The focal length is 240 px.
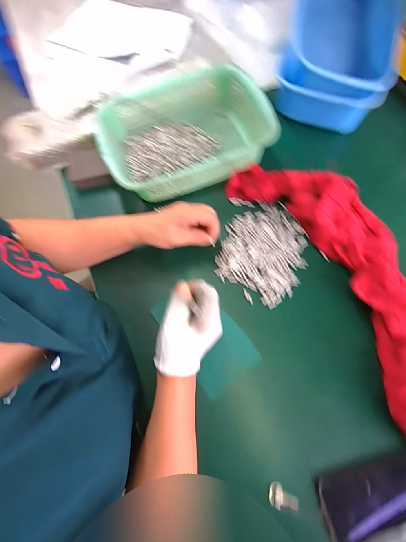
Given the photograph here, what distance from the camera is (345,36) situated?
2.021ft

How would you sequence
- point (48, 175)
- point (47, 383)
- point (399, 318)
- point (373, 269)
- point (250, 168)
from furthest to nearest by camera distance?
point (48, 175) → point (250, 168) → point (373, 269) → point (399, 318) → point (47, 383)

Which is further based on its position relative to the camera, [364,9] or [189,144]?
[364,9]

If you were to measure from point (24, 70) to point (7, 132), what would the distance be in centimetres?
36.6

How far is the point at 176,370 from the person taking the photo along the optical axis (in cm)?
27.2

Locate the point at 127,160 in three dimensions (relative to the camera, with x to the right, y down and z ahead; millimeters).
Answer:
(-146, -211, 505)

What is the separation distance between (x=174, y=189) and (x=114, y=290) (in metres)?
0.214

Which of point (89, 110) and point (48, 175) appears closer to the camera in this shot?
point (89, 110)

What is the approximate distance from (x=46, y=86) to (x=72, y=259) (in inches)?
24.82

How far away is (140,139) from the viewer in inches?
20.75

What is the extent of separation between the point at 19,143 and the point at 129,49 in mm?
353

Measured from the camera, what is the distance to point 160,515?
0.533 meters

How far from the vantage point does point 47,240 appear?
36.9 centimetres

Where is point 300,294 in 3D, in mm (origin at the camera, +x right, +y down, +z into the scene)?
(166, 45, 387)

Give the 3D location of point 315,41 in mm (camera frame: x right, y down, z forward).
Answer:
(290, -566, 645)

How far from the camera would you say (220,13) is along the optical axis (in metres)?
0.712

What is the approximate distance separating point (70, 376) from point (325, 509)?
1.175ft

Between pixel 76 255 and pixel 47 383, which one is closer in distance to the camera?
pixel 47 383

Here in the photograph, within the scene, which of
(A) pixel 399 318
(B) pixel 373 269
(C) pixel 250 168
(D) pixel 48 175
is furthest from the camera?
(D) pixel 48 175

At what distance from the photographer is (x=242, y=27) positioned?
681 mm

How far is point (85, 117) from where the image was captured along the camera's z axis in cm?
51.0

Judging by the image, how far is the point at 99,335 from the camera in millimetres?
264

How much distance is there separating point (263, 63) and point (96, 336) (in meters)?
0.739
